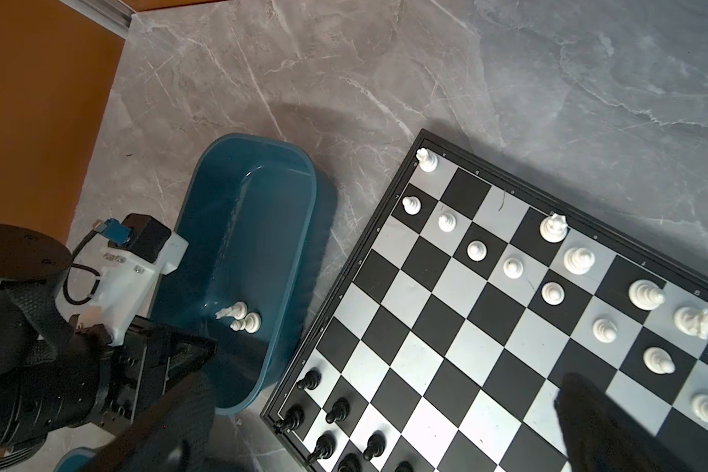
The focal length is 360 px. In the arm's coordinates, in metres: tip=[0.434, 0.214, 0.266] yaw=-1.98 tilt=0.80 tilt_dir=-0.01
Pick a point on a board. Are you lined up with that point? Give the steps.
Board: pixel (442, 344)
Spot straight below the gripper: (480, 320)
Offset right in the picture ~ -0.033 m
Offset up in the picture ~ -0.020 m
Picture right, in the arm's axes = (cos(yaw), sin(yaw)) = (cos(-1.98), sin(-1.98)) = (-0.398, -0.917)
Picture up, in the arm's axes = (-sin(yaw), cos(yaw)) = (0.917, -0.398)
Move = offset right * picture right + offset up * picture up = -0.033 * (-0.398, -0.917) + (-0.020) * (0.917, -0.398) = (-0.005, 0.038) m
Goal = tip + move = (0.434, 0.214) + (-0.005, 0.038) = (0.429, 0.252) m
Distance to move = sqrt((-0.005)**2 + 0.038**2) = 0.038 m
Lined up (within 0.02 m)? 0.038 >= 0.02, so no
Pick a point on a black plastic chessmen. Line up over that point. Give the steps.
Black plastic chessmen: pixel (340, 407)
Spot straight below the gripper: (480, 320)
Offset right in the picture ~ -0.128 m
Offset up in the picture ~ -0.074 m
Picture right, in the arm's axes = (cos(yaw), sin(yaw)) = (cos(-1.98), sin(-1.98)) = (-0.398, -0.917)
Picture up, in the arm's axes = (-sin(yaw), cos(yaw)) = (0.917, -0.398)
Move = offset right * picture right + offset up * picture up = -0.128 * (-0.398, -0.917) + (-0.074) * (0.917, -0.398) = (-0.017, 0.147) m
Goal = tip + move = (0.434, 0.214) + (-0.017, 0.147) = (0.417, 0.361) m
Distance to move = sqrt((-0.017)**2 + 0.147**2) = 0.148 m
Already lined up (within 0.02 m)? 0.148 >= 0.02, so no
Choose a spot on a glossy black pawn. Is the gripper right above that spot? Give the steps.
Glossy black pawn: pixel (403, 471)
Spot straight below the gripper: (480, 320)
Offset right in the picture ~ -0.068 m
Offset up in the picture ~ -0.112 m
Picture right, in the arm's axes = (cos(yaw), sin(yaw)) = (cos(-1.98), sin(-1.98)) = (-0.398, -0.917)
Picture up, in the arm's axes = (-sin(yaw), cos(yaw)) = (0.917, -0.398)
Move = offset right * picture right + offset up * picture up = -0.068 * (-0.398, -0.917) + (-0.112) * (0.917, -0.398) = (-0.076, 0.107) m
Goal = tip + move = (0.434, 0.214) + (-0.076, 0.107) = (0.358, 0.321) m
Distance to move = sqrt((-0.076)**2 + 0.107**2) = 0.131 m
Lined up (within 0.02 m)? 0.131 >= 0.02, so no
